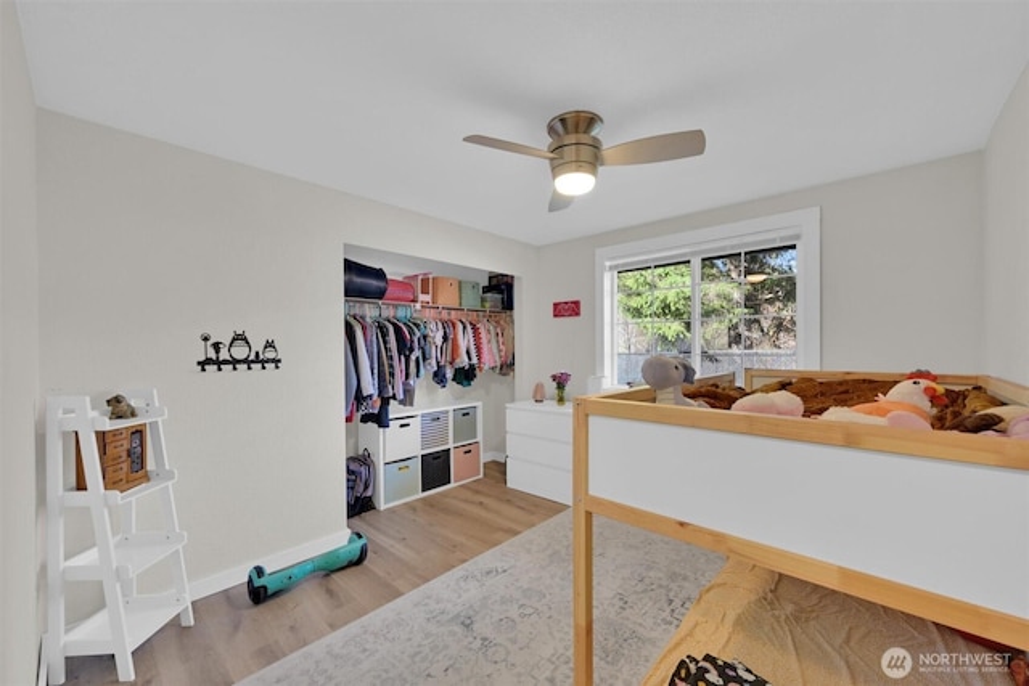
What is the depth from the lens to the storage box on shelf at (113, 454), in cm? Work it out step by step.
Opposite edges: (75, 458), (147, 458)
Physical size parallel to the image plane: about 31.1 cm
Apparent size = 147 - 75 = 72 px
Focal length: about 410 px
Distance = focal length * physical size / apparent size = 410 * 31.1 / 72 = 177.1 cm
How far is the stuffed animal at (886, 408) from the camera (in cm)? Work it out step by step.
Opposite edges: (819, 416), (931, 425)
Physical size parallel to the image plane: about 29.1 cm
Apparent size = sqrt((931 - 819)^2 + (425 - 416)^2) = 112 px
Distance = focal length * physical size / apparent size = 410 * 29.1 / 112 = 106.5 cm
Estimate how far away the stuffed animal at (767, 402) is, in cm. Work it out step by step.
Opposite edges: (732, 405), (804, 411)
Physical size parallel to the image plane: about 16.8 cm
Apparent size = sqrt((804 - 732)^2 + (411 - 405)^2) = 72 px
Distance = focal length * physical size / apparent size = 410 * 16.8 / 72 = 95.7 cm
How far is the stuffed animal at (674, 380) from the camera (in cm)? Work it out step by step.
Opposite edges: (644, 360), (707, 406)
Physical size parallel to the image plane: about 21.1 cm
Apparent size = sqrt((707 - 644)^2 + (406 - 360)^2) = 78 px
Distance = focal length * physical size / apparent size = 410 * 21.1 / 78 = 110.9 cm
